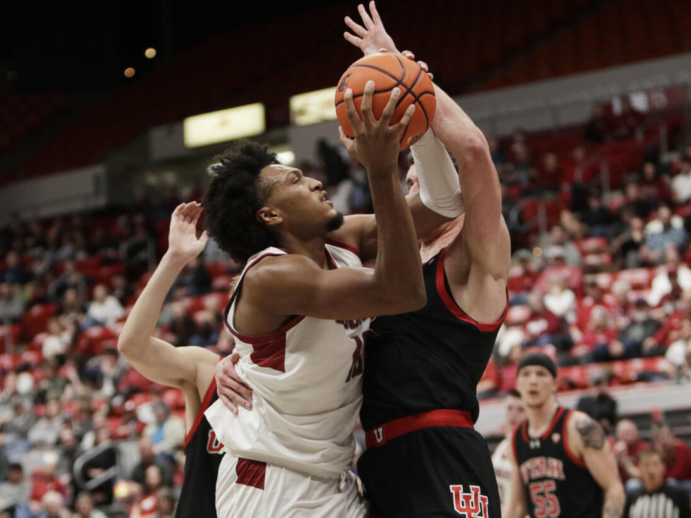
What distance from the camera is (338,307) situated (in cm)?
288

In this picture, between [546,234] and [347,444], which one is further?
[546,234]

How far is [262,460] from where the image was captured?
3.17 m

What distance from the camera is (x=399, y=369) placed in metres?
3.22

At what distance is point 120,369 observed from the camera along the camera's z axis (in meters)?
12.9

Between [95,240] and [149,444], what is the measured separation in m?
9.15

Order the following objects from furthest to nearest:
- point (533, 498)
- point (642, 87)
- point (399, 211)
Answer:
point (642, 87) > point (533, 498) > point (399, 211)

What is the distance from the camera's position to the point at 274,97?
21.1 metres

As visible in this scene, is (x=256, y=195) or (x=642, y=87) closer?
(x=256, y=195)

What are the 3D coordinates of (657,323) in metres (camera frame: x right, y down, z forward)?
(3.11, 0.65, 9.51)

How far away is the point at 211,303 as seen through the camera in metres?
13.0

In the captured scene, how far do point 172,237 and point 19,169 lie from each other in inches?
813

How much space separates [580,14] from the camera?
19521 mm

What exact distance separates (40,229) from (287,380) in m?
17.6

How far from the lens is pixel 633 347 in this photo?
9.36 m

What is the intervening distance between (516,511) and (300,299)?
3180 millimetres

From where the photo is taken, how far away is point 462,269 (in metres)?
3.27

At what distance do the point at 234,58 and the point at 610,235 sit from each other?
14.0 metres

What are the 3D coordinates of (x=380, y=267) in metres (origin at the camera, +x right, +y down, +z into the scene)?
(0.10, 0.03, 2.79)

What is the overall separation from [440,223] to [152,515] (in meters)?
6.50

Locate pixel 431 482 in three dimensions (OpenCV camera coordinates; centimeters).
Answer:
(27, 71, 305)

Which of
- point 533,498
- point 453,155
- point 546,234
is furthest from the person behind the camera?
point 546,234

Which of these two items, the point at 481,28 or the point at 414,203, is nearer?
the point at 414,203
